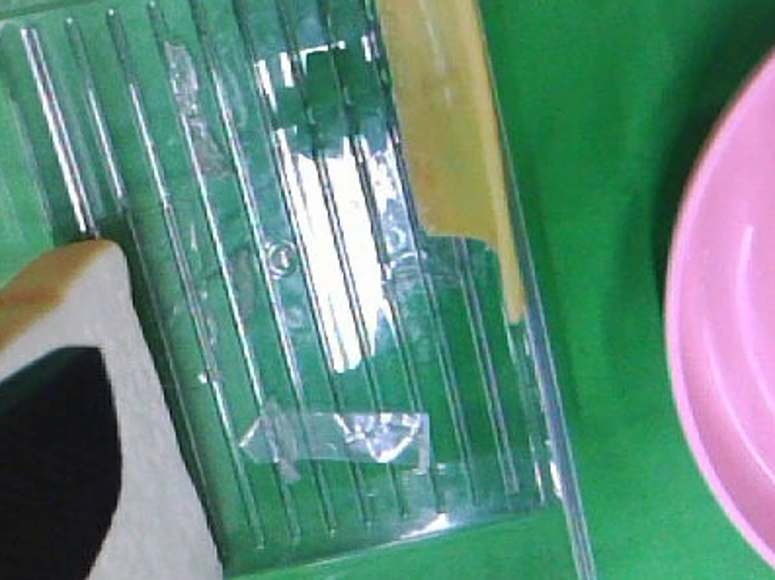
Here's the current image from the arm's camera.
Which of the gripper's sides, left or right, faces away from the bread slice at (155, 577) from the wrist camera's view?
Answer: right
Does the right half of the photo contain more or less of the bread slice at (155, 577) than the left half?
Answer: less
